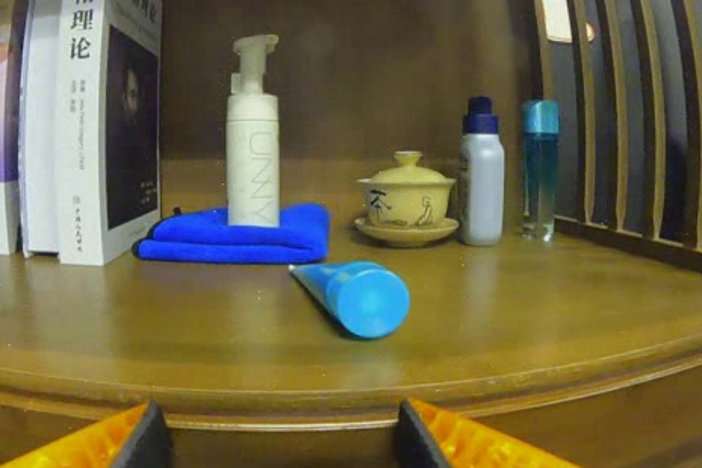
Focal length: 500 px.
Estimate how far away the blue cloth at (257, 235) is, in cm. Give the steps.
Physical span ≈ 13.6 cm
Endpoints: (141, 242), (326, 232)
Apparent span = √((326 − 141)² + (242 − 232)²) = 185 px
Distance from the camera = focal length × physical span ÷ apparent span = 500 × 13.6 ÷ 185 = 36.8 cm
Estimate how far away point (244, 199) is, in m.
0.395
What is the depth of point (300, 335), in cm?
20.7
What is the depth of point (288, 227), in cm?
36.1
